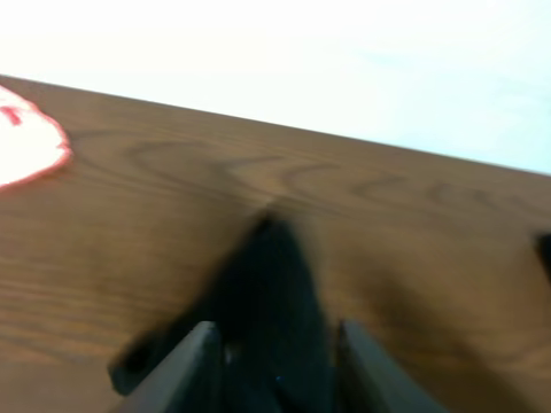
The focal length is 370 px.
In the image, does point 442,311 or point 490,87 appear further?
point 490,87

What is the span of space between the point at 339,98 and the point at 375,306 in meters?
0.290

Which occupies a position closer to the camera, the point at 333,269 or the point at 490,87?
the point at 333,269

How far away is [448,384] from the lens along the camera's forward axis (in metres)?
0.415

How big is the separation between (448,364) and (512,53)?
0.399m

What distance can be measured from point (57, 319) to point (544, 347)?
571 mm

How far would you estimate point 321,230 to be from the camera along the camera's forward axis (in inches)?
19.08

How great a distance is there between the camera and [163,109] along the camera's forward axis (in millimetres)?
523

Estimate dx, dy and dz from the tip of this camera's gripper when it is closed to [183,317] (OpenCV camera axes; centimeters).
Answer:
(-9.2, 7.9, 28.1)

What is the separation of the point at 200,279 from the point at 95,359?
123 millimetres

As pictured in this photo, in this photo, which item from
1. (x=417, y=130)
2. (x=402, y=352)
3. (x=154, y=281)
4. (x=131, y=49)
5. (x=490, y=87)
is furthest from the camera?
(x=417, y=130)

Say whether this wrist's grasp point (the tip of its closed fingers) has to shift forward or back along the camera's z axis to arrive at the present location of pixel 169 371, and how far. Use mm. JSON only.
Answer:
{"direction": "back", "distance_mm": 28}

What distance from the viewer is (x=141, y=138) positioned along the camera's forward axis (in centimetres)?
48.6

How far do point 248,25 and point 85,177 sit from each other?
0.262 meters

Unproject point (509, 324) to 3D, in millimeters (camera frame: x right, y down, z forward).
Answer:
(303, 153, 484)

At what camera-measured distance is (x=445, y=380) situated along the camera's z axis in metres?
0.417

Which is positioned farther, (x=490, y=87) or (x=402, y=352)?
(x=490, y=87)

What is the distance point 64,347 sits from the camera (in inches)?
13.10

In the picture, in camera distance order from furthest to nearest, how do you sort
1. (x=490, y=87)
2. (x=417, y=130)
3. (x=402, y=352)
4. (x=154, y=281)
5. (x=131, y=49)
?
(x=417, y=130) → (x=490, y=87) → (x=131, y=49) → (x=402, y=352) → (x=154, y=281)

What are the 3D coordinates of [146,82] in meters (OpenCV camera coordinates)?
(-0.174, -0.168, 0.498)

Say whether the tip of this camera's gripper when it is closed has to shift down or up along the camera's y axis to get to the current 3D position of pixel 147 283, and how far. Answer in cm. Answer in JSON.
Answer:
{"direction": "down", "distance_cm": 4.7}

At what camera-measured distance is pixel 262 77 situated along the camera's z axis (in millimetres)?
501

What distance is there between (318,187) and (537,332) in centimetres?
34.5

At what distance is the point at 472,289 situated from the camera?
0.499 meters

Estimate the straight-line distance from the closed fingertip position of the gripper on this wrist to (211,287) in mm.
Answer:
318

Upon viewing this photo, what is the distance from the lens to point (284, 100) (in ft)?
1.751

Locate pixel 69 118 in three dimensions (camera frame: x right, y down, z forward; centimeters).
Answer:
(-26.4, -11.3, 47.1)
